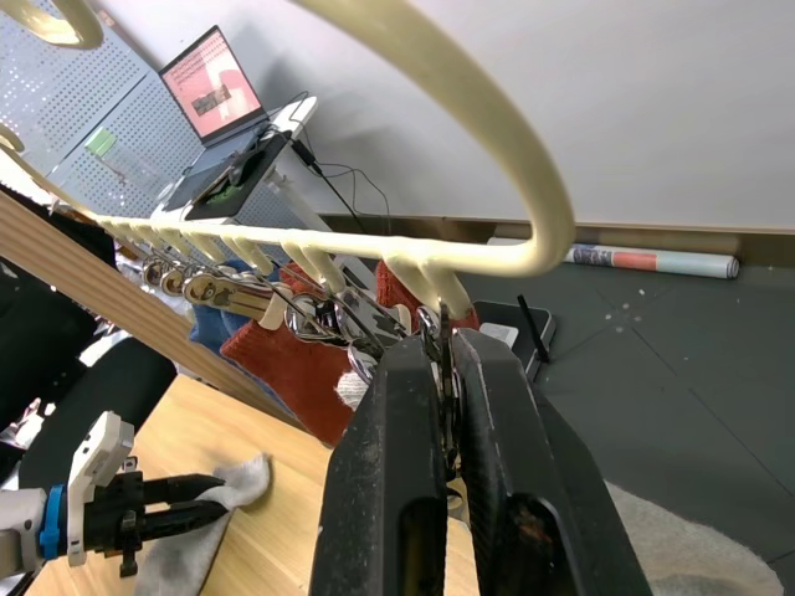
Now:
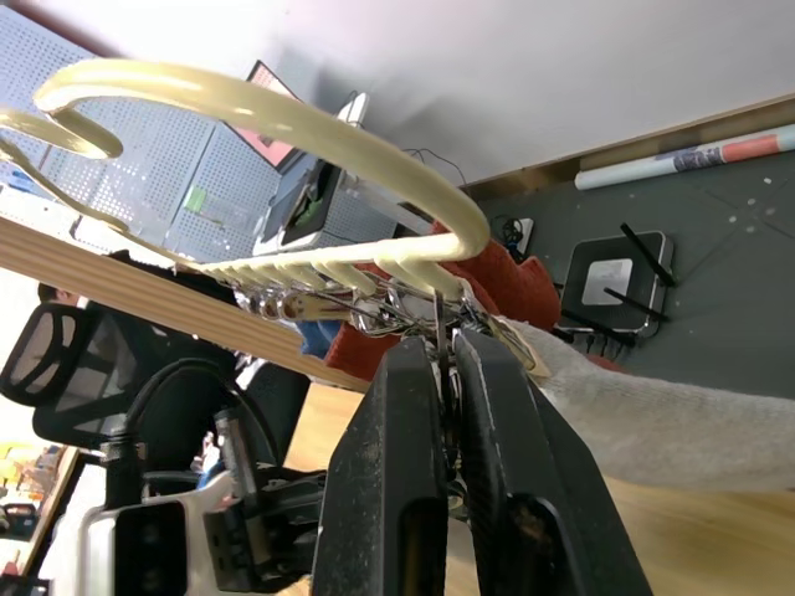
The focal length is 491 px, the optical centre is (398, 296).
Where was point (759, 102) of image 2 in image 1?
[650, 224]
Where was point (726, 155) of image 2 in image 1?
[615, 260]
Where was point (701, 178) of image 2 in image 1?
[592, 273]
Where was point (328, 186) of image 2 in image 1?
[253, 175]
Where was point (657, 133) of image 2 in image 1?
hidden
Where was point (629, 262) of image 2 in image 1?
[515, 331]
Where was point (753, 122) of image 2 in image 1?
[642, 239]
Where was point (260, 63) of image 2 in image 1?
[216, 29]
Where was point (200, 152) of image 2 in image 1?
[122, 95]
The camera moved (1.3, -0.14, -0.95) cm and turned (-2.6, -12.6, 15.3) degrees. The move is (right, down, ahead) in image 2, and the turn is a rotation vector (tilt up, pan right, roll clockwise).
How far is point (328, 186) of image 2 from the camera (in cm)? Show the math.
Match in image 1: (253, 175)
Lens distortion: small
Corrected for the turn = (253, 175) rotated by (2.6, 12.6, -15.3) degrees = (335, 185)
Parallax in x = 335 - 328 = 7 px, too small to triangulate
Depth by eye ≈ 109.2 cm
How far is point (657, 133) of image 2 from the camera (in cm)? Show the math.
Match in image 1: hidden, so can't triangulate
Depth by eye ≈ 108.3 cm
